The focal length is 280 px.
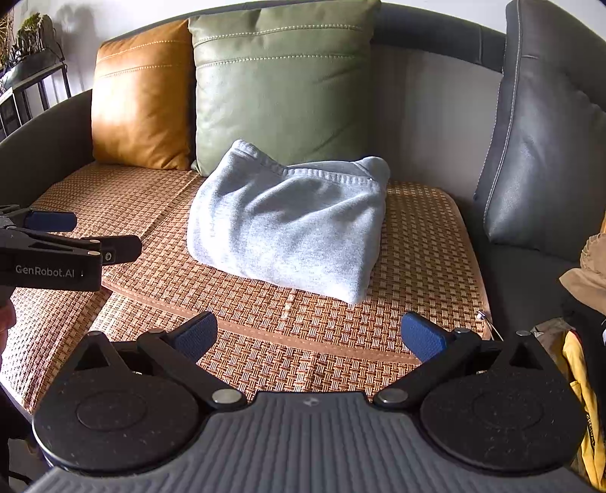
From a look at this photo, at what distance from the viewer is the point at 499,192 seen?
1.444 feet

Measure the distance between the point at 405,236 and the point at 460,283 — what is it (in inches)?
4.84

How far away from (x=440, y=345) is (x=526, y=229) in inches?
19.25

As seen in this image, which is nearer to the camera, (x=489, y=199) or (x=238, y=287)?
(x=238, y=287)

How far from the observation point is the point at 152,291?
1.119 ft

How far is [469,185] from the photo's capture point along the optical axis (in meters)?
0.594

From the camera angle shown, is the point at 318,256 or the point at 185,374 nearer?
the point at 185,374

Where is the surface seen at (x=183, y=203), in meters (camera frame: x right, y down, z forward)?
(-0.252, -0.083, 0.519)

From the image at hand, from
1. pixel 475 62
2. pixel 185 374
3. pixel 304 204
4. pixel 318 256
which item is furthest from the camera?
pixel 475 62

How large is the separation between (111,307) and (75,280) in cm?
27.1

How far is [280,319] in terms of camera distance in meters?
0.320

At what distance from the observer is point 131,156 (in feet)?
2.081

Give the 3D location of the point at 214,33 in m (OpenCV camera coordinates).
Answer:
(-0.204, -0.450, 0.449)

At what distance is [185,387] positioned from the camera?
6.0 cm

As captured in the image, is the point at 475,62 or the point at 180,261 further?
the point at 475,62

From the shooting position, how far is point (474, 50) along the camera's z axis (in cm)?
44.5

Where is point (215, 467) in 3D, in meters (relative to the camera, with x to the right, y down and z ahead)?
(-0.017, 0.038, 0.036)

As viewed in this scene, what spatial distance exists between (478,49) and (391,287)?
1.893ft

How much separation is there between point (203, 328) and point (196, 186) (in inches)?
21.64

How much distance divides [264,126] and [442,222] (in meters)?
0.391

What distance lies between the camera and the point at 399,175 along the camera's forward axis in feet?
2.117

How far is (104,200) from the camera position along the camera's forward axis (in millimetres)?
520

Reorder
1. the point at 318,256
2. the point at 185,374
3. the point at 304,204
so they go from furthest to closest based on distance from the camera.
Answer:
the point at 304,204
the point at 318,256
the point at 185,374
